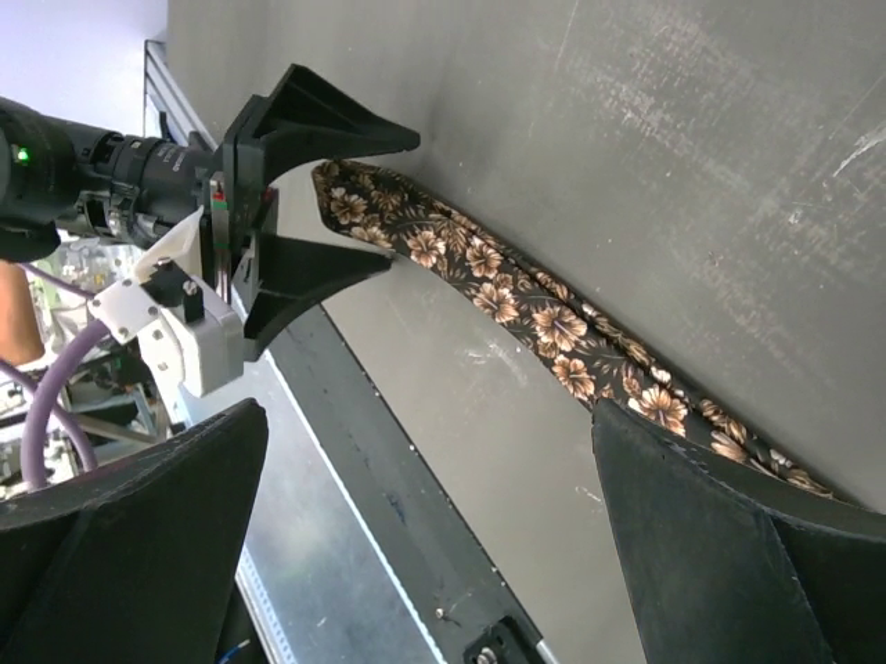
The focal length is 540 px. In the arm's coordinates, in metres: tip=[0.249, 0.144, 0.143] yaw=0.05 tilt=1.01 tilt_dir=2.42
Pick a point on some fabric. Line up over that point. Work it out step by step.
Fabric: pixel (370, 204)
Where the gripper would land: (663, 337)
Offset right in the picture ≈ -0.176 m
Offset up in the picture ≈ 0.054 m
Picture right, in the arm's axes = (cos(yaw), sin(yaw)) = (cos(0.05), sin(0.05)) = (0.999, 0.050)
Picture up, in the arm's axes = (-sin(yaw), cos(yaw)) = (-0.050, 0.999)
Move = offset right * picture right + offset up * picture up = -0.176 * (0.999, 0.050) + 0.054 * (-0.050, 0.999) = (-0.179, 0.045) m
Target = tip + move = (0.249, 0.144) + (-0.179, 0.045) = (0.070, 0.189) m
Distance to move = sqrt((-0.179)^2 + 0.045^2) = 0.185 m
Already lined up (within 0.02 m)? 0.185 >= 0.02, so no
